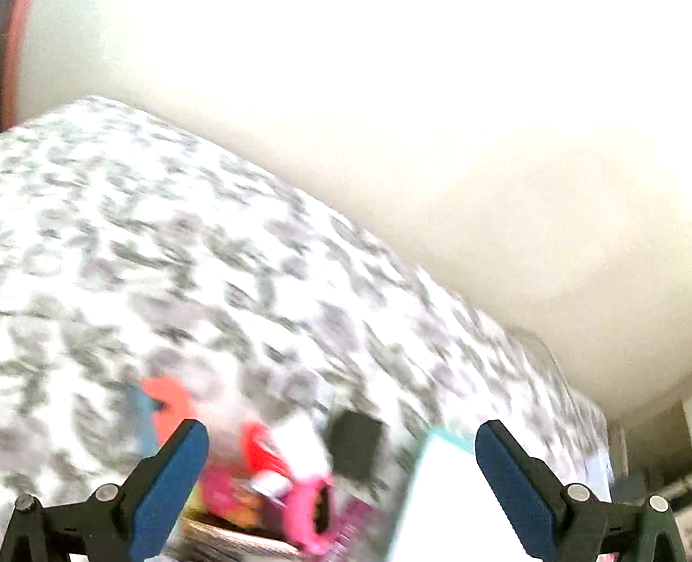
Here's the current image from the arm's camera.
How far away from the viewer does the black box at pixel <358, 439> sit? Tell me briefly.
Around 24.2 centimetres.
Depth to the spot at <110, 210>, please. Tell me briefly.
About 32.4 centimetres.
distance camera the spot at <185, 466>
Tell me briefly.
Close to 8.0 centimetres.
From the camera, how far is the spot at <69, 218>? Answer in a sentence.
Its depth is about 29.0 centimetres.
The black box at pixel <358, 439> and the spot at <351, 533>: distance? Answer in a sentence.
I get 7.8 centimetres.
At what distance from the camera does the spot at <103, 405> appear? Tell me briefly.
Estimated at 19.4 centimetres.
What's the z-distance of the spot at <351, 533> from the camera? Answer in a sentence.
It's 20.1 centimetres away.
